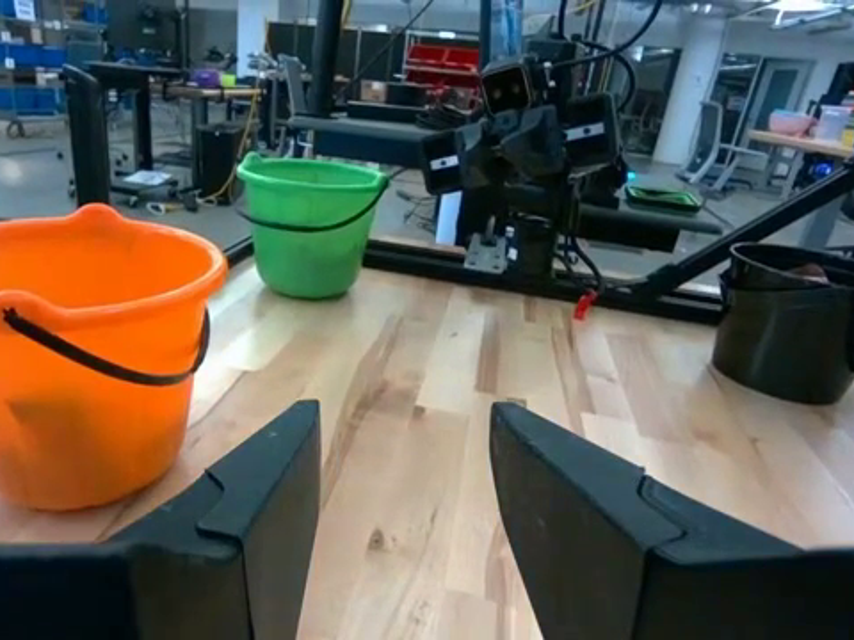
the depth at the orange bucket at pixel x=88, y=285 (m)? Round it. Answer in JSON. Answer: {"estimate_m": 0.38}
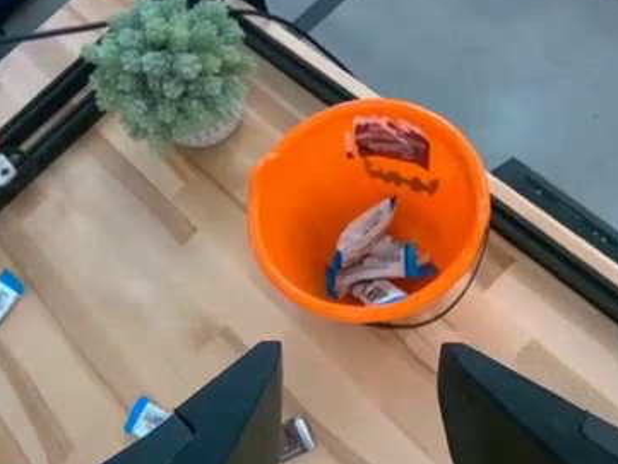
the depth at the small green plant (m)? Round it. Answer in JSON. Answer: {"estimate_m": 0.48}
